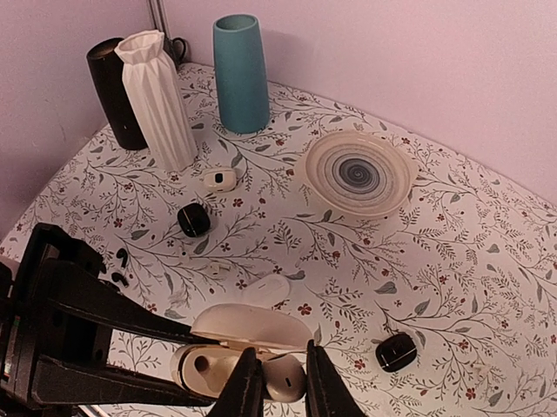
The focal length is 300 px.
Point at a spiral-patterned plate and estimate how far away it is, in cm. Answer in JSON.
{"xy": [383, 186], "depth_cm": 47.7}
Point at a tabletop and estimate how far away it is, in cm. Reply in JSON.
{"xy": [487, 261], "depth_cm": 40.8}
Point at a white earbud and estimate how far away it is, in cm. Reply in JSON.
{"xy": [283, 378], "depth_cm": 7.8}
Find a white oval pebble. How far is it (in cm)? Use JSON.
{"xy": [265, 289], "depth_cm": 36.8}
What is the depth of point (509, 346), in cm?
32.8
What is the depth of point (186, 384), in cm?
9.3
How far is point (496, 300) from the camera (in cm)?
37.2
